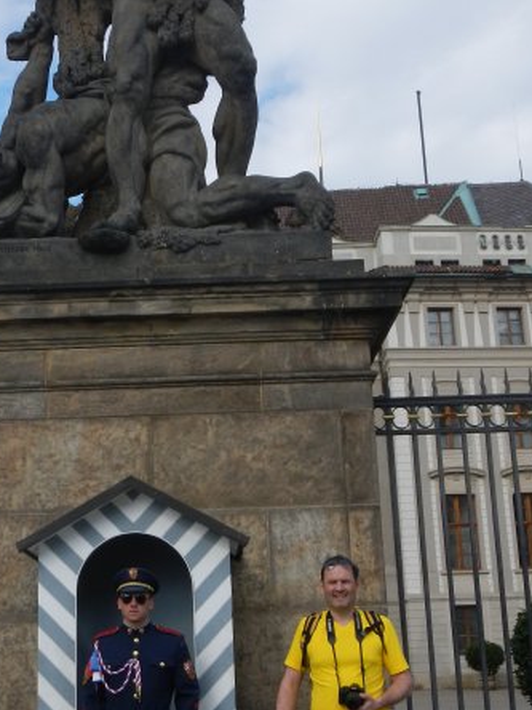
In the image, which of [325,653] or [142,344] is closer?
[325,653]

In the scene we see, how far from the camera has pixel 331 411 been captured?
236 inches

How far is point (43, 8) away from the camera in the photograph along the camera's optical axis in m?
7.39

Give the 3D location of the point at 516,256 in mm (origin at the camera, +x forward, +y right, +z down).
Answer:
(39451, 9210, -3593)

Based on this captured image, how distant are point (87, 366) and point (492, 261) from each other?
3521 cm

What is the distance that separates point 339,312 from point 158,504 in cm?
161

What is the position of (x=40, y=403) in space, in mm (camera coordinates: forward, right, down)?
(5904, -1287, 278)

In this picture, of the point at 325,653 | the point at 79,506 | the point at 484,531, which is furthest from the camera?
the point at 484,531

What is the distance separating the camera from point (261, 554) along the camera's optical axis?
5725mm

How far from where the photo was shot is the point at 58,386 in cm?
592

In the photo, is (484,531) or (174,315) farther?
(484,531)

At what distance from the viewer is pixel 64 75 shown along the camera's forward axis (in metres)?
7.09

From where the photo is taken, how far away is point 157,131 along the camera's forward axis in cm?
689

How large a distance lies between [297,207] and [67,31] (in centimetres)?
223

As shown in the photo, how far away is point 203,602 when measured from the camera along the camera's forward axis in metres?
5.14

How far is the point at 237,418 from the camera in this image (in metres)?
5.94

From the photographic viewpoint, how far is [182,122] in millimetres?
6914

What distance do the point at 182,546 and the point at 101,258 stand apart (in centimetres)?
193

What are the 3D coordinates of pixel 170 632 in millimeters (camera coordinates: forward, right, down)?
(4868, -452, 1310)

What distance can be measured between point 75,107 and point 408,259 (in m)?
32.2

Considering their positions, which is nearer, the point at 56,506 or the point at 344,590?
the point at 344,590

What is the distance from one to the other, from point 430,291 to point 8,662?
90.1 feet

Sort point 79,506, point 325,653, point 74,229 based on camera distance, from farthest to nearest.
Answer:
point 74,229 > point 79,506 > point 325,653
